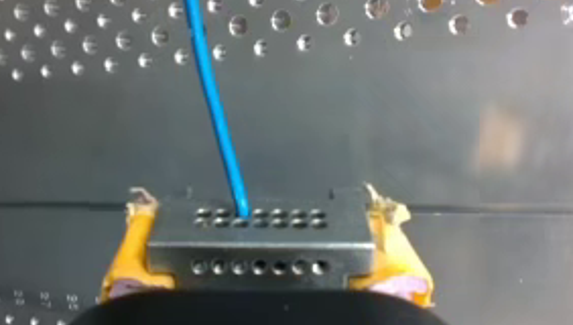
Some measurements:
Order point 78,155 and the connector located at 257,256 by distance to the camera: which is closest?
the connector located at 257,256
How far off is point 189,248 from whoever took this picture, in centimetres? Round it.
around 11 centimetres
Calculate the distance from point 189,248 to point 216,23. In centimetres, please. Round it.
around 18 centimetres
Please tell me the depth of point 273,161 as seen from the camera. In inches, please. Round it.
around 11 inches
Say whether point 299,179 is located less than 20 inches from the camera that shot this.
yes
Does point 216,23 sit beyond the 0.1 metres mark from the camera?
yes
